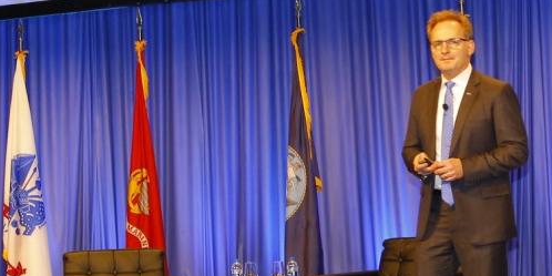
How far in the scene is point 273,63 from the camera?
26.2 ft

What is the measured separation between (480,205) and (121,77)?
4377mm

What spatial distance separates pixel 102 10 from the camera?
8536 millimetres

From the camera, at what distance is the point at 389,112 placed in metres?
7.62

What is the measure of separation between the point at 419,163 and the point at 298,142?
10.2ft

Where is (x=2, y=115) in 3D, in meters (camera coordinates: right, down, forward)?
(-1.95, -0.15, 8.75)

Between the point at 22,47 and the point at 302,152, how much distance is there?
93.8 inches

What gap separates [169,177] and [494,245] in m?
3.97

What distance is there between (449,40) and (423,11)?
9.88 feet

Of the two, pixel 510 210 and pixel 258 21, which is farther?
pixel 258 21

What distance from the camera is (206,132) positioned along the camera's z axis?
8131 millimetres

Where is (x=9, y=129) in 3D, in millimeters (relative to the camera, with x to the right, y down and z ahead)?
(-1778, -54, 8172)

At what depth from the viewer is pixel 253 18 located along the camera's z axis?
809 cm

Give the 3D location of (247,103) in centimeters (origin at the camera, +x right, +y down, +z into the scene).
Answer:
(-19, -23, 802)

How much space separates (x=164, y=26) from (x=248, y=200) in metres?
1.37

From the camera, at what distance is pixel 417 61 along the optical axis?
24.8 ft

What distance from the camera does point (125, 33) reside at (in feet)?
27.7

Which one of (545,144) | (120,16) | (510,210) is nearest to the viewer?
(510,210)

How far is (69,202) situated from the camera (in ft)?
27.7

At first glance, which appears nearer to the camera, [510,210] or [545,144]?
[510,210]

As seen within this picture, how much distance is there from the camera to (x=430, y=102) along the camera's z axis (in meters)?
4.81

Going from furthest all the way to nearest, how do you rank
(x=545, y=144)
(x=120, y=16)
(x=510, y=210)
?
(x=120, y=16) → (x=545, y=144) → (x=510, y=210)
